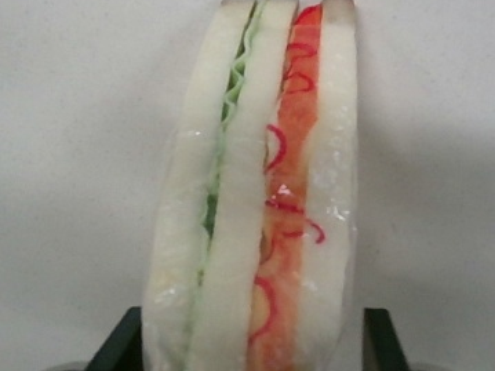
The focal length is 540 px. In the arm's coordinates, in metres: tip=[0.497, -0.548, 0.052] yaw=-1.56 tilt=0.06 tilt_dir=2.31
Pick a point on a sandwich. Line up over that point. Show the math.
Sandwich: pixel (255, 247)
Where the gripper would land: (262, 328)
Gap right in the picture ≈ 0.003 m
Gap up in the picture ≈ 0.039 m
Picture right, in the arm's axes = (cos(yaw), sin(yaw)) = (cos(-1.56), sin(-1.56)) = (0.011, -1.000)
Picture up, in the arm's axes = (-sin(yaw), cos(yaw)) = (1.000, 0.011)
Move = gap right × picture right + gap up × picture up = 0.003 × (0.011, -1.000) + 0.039 × (1.000, 0.011) = (0.039, -0.003) m
Goal = tip + move = (0.497, -0.548) + (0.039, -0.003) = (0.536, -0.551) m
Length of the move = √(0.039² + (-0.003)²) = 0.039 m
Already lined up (within 0.02 m)? 0.039 ≥ 0.02, so no
